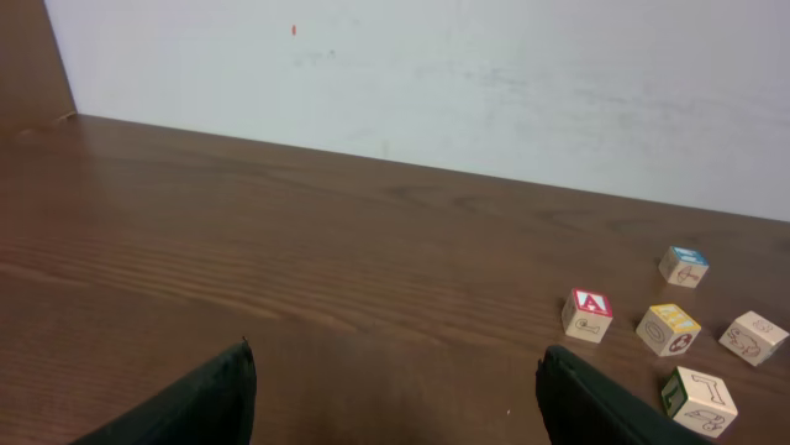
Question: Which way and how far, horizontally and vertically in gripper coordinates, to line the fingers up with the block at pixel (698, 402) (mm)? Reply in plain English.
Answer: To center the block at pixel (698, 402) on the tool axis, the gripper moves 200 millimeters to the right and 150 millimeters down.

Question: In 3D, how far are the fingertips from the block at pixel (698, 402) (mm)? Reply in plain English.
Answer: From the fingertips, the distance to the block at pixel (698, 402) comes to 274 millimeters.

